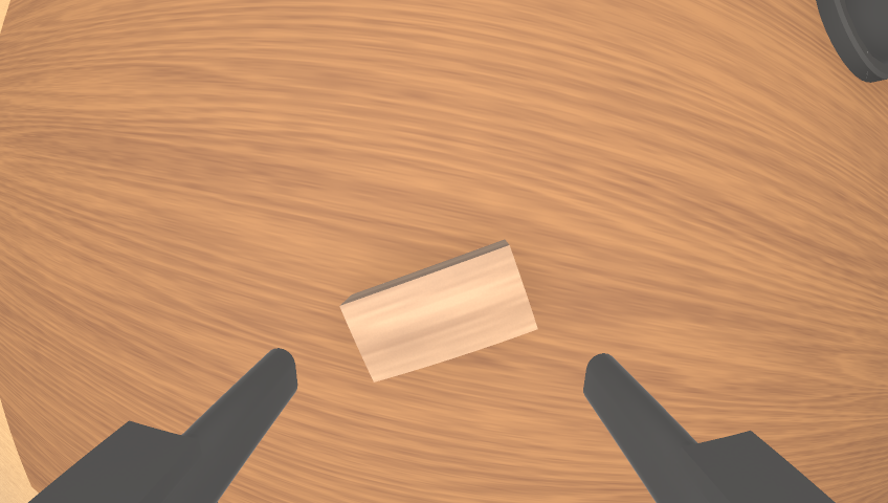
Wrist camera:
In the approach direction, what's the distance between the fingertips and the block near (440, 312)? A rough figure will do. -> 4 centimeters.
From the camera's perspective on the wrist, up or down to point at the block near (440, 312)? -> Up.
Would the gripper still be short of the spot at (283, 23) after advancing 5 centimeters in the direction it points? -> Yes.
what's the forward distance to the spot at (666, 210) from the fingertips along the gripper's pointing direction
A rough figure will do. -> 5 centimeters.
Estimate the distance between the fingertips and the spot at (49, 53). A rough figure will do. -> 37 centimeters.
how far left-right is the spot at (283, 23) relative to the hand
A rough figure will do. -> 8 centimeters to the left.
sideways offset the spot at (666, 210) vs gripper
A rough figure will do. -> 11 centimeters to the right.
